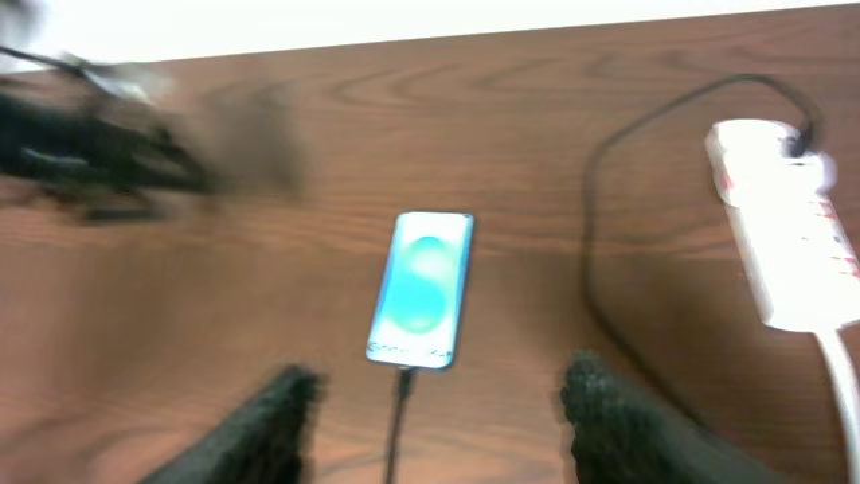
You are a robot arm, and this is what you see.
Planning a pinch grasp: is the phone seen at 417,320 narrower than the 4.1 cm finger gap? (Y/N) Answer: N
